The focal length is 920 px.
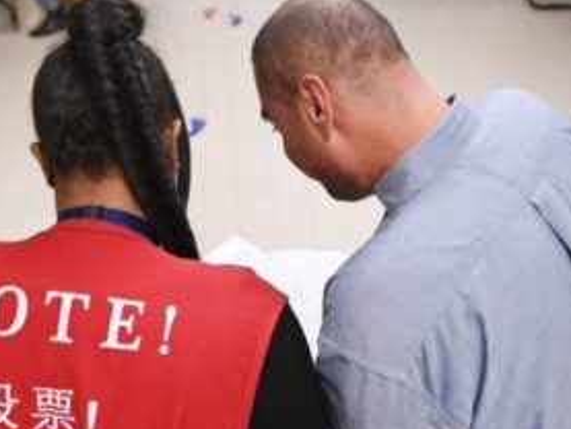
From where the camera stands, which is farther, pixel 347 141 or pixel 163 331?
pixel 347 141

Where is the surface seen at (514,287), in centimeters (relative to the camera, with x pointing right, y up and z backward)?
(26, -8, -106)

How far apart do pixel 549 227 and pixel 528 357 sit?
0.51 feet

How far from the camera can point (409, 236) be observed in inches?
41.3

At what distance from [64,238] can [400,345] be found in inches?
15.0

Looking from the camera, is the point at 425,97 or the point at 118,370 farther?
the point at 425,97

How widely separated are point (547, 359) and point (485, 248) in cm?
16

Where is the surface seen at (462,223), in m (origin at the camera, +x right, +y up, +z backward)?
(0.20, -0.01, -1.06)

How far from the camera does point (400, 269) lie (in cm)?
102

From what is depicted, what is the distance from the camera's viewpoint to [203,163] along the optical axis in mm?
4246

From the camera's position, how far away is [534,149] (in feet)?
3.76

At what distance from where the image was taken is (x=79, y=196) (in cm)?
101

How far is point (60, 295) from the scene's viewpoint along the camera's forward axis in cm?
93

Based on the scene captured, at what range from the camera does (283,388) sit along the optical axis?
94 cm

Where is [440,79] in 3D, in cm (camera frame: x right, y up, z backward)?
(84, 73, -515)

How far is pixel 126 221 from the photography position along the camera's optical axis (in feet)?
3.31

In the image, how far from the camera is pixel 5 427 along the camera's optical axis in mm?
948

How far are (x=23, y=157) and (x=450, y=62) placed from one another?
8.22ft

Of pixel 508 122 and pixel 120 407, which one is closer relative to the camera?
pixel 120 407

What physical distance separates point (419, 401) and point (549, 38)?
16.9 feet
